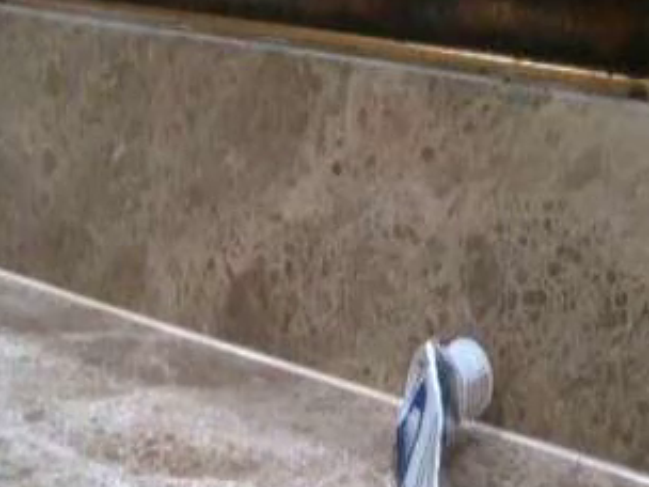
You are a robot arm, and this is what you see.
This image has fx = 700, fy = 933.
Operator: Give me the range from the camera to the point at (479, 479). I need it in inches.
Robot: approximately 11.5 inches
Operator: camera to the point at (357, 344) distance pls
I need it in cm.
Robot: approximately 35.1 centimeters
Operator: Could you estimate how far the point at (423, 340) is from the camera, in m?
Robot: approximately 0.334 meters
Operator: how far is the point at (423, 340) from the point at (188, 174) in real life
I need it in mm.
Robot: approximately 142 millimeters
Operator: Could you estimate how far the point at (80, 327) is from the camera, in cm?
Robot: approximately 40.2 centimeters
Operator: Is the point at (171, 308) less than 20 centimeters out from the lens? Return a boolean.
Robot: false
